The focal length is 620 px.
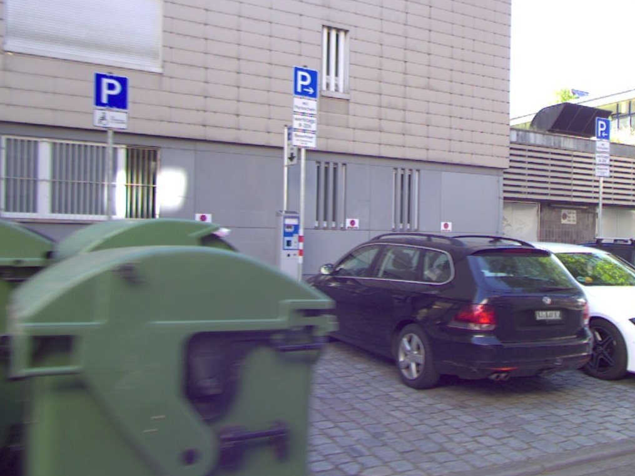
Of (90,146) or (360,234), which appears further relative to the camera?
(360,234)

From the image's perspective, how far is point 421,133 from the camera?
13926mm

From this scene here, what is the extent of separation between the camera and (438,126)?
1405cm

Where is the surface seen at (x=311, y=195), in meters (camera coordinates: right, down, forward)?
(-0.09, -0.85, 12.99)

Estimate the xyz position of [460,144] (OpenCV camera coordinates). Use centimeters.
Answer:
(341, -212, 1429)

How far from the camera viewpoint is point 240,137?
40.0ft

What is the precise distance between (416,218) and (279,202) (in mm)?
3622

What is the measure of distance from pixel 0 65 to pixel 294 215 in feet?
17.4

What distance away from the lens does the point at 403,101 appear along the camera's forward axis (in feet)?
44.6

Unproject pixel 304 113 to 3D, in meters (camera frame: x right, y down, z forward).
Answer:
(-0.17, -1.80, 9.33)

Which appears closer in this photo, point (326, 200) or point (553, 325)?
point (553, 325)

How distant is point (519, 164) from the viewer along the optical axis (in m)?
15.3

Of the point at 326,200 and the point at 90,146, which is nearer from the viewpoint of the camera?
the point at 90,146

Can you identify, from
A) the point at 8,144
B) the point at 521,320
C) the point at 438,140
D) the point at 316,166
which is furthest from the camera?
the point at 438,140

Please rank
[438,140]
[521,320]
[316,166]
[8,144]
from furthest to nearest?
[438,140]
[316,166]
[8,144]
[521,320]

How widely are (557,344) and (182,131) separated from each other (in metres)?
8.31

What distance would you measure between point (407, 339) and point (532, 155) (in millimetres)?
11018

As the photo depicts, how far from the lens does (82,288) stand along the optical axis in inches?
76.6

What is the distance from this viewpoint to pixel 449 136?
14181 millimetres

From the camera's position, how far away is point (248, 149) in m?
12.4

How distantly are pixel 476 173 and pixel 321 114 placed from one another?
4254 mm

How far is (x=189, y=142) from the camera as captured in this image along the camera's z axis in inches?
470

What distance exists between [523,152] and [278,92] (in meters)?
6.68
